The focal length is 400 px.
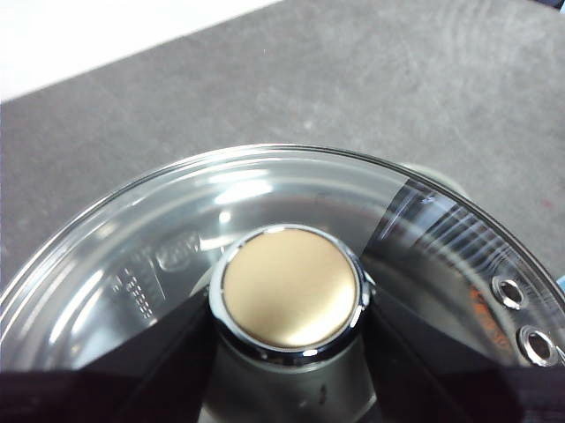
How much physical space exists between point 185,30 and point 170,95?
16.5cm

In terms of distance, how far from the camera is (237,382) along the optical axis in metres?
0.109

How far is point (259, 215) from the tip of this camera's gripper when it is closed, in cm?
6.5

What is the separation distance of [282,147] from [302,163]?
13 millimetres

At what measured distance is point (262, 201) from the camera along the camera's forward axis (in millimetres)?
193

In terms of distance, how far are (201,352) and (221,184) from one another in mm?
100

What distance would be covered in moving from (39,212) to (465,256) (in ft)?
1.264

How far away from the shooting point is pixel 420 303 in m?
0.171

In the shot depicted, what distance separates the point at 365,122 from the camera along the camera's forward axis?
1.569ft

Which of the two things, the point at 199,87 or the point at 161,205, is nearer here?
the point at 161,205

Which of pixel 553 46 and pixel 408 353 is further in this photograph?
pixel 553 46

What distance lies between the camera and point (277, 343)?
9.2 centimetres

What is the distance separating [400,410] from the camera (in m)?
0.093

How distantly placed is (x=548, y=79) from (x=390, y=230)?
50.5cm

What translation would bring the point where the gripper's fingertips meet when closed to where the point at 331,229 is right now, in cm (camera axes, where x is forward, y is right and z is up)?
(5.7, 2.0, 1.9)

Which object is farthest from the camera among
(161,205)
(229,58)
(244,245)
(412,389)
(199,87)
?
(229,58)

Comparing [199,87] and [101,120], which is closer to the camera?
[101,120]

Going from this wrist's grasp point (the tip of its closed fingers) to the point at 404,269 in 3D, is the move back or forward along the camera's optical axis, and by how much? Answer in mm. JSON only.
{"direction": "forward", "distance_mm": 47}

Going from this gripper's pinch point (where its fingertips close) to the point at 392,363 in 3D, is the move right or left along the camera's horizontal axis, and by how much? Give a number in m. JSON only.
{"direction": "right", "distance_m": 0.025}

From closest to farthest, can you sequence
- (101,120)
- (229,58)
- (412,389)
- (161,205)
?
(412,389) < (161,205) < (101,120) < (229,58)

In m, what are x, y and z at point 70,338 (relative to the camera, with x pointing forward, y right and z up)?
(0.155, -0.084, -0.049)

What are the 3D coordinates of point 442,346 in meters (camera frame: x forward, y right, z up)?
(0.087, 0.033, -0.029)

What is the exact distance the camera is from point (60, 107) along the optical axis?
496 mm

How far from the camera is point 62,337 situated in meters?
0.154

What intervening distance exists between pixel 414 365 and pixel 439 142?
16.33 inches

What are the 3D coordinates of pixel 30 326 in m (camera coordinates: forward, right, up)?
(0.149, -0.096, -0.043)

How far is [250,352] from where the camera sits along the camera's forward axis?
95mm
